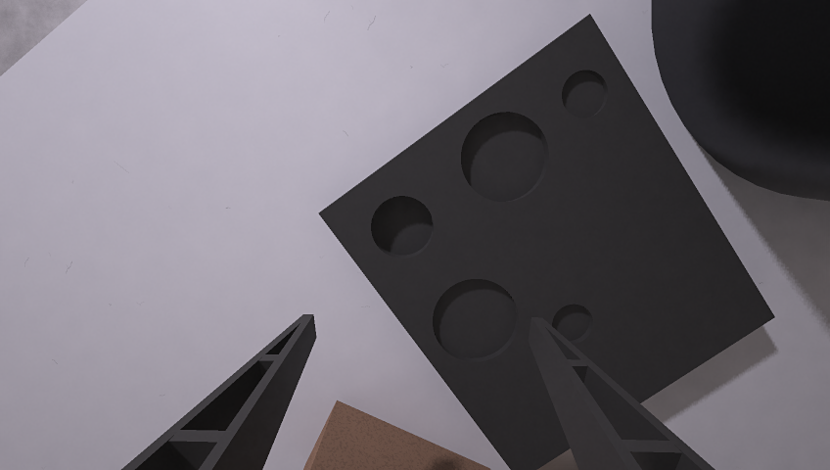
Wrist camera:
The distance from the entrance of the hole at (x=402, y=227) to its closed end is 0.4 in.
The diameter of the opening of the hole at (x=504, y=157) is 1.9 in.
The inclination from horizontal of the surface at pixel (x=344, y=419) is 90°.
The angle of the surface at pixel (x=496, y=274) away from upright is 90°.
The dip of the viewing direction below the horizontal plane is 84°.
